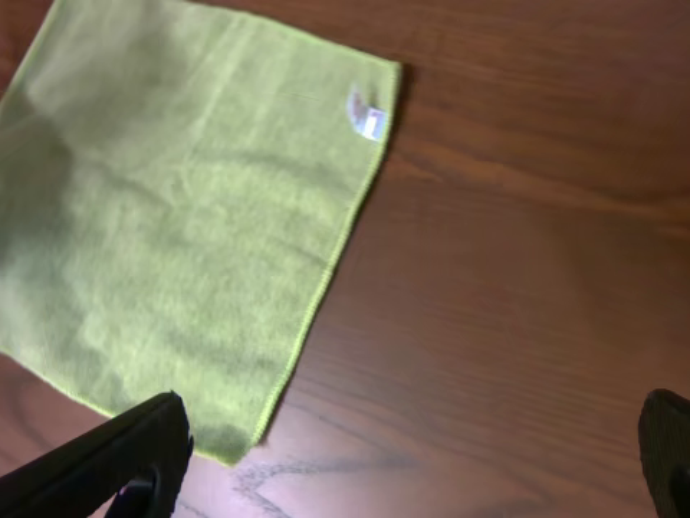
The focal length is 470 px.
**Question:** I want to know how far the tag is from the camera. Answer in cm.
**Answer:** 33.0 cm

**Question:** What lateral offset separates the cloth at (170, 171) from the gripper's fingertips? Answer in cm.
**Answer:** left: 17.6 cm

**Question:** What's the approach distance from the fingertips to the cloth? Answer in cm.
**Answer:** 26.4 cm

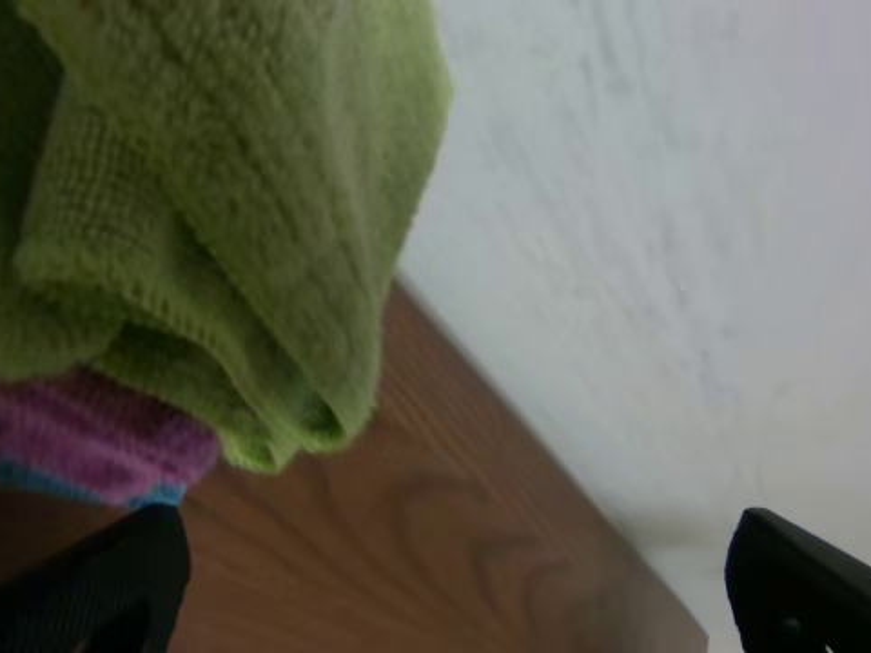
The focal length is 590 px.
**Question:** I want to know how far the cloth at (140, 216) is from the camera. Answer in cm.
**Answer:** 7.6 cm

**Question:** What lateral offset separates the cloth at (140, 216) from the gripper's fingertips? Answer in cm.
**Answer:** left: 4.0 cm

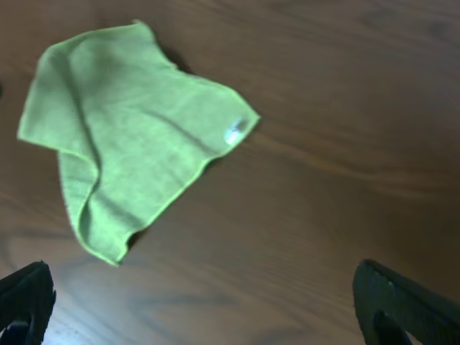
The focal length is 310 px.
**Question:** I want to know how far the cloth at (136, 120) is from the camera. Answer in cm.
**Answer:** 42.6 cm

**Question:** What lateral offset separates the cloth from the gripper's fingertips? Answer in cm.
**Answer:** left: 8.7 cm

